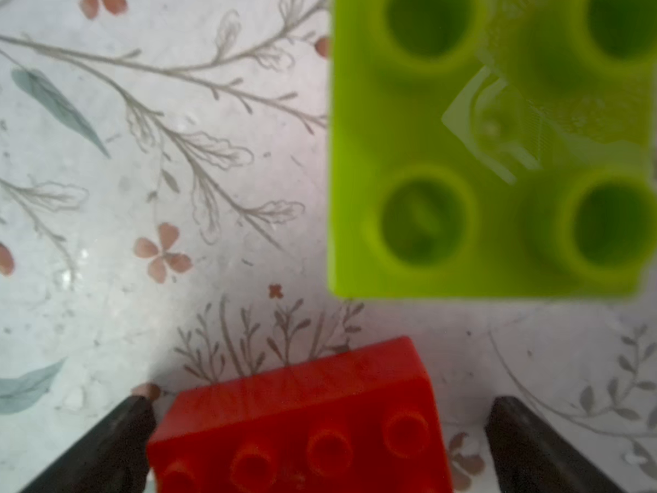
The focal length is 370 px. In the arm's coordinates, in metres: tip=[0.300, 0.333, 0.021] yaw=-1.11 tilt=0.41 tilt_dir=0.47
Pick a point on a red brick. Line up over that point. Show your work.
Red brick: pixel (301, 451)
Spot straight below the gripper: (323, 419)
Gap right in the image ≈ -0.004 m
Gap up in the image ≈ 0.002 m
Image right, in the arm's axes = (cos(yaw), sin(yaw)) = (cos(-1.11), sin(-1.11)) = (0.445, -0.896)
Image up, in the arm's axes = (-sin(yaw), cos(yaw)) = (0.896, 0.445)
Move = gap right * image right + gap up * image up = -0.004 * (0.445, -0.896) + 0.002 * (0.896, 0.445) = (0.000, 0.004) m
Target = tip + move = (0.300, 0.333) + (0.000, 0.004) = (0.300, 0.337) m
Length of the move = sqrt(0.000^2 + 0.004^2) = 0.004 m
Lined up before moving (within 0.02 m)? 0.004 < 0.02, so yes
